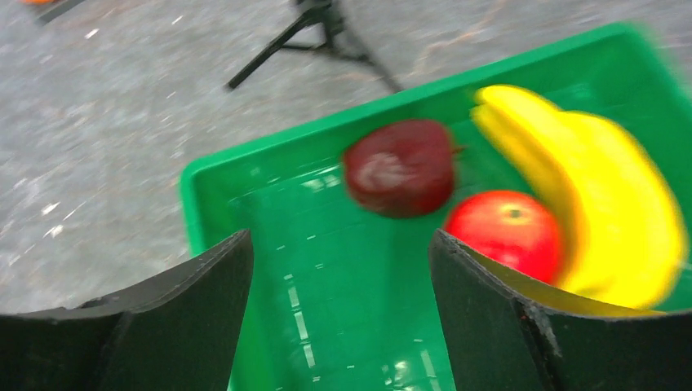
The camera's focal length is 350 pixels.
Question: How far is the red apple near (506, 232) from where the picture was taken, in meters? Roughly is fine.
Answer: 0.21 m

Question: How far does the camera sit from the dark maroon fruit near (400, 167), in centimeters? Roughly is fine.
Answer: 24 cm

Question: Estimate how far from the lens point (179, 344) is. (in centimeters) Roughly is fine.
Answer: 8 cm

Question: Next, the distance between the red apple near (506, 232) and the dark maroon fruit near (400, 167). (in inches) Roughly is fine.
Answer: 3 in

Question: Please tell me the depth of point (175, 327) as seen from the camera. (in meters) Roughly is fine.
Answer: 0.08 m

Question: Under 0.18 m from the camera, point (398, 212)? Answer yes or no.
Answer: no

